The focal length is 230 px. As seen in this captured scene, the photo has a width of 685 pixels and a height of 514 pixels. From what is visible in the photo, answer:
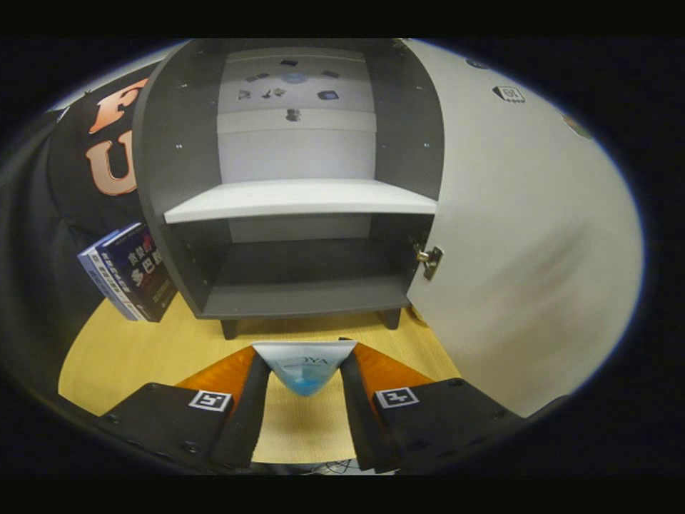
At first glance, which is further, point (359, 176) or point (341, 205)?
point (359, 176)

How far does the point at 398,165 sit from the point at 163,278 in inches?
24.34

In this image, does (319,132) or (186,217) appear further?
(319,132)

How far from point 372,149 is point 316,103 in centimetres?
18.5

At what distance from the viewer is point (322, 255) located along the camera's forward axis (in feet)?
1.789

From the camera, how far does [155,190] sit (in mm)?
205

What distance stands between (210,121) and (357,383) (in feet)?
1.701

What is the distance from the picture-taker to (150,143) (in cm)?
16.7

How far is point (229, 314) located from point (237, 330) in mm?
113

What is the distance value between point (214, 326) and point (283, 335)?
15.8 centimetres

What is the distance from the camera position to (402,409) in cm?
6.5

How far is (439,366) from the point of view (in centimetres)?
38.5

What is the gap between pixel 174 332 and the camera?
0.388 metres

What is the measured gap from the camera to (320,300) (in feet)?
1.295

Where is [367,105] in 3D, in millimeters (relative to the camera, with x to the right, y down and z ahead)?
(80, -414, 445)

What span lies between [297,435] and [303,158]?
62.0 centimetres

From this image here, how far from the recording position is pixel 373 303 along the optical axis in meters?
0.407

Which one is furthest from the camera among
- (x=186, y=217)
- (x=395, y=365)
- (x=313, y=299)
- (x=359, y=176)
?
(x=359, y=176)

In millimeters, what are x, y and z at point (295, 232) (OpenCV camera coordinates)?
(-121, -75, 602)

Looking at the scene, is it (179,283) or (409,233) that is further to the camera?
(409,233)

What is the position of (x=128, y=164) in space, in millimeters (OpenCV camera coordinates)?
(-689, -380, 470)

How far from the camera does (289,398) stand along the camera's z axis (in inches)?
12.00

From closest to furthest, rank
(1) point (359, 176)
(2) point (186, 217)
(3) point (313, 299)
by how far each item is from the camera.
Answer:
(2) point (186, 217) < (3) point (313, 299) < (1) point (359, 176)
